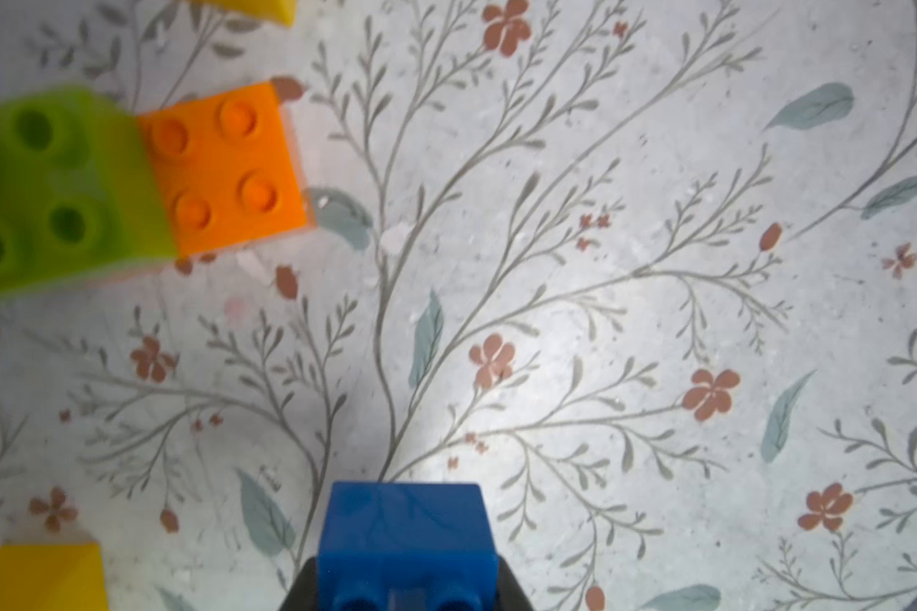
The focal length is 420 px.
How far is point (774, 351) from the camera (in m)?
0.132
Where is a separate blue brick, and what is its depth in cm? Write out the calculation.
Pixel: (408, 555)
Opposite edges: (319, 600), (494, 600)
Size in pixels = 494 - 319 = 175 px
Actual size: about 3.1 cm
Distance from the camera = focal length * actual size / size in pixels = 420 * 3.1 / 175 = 7.4 cm
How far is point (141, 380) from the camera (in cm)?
12.1
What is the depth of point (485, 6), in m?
0.109
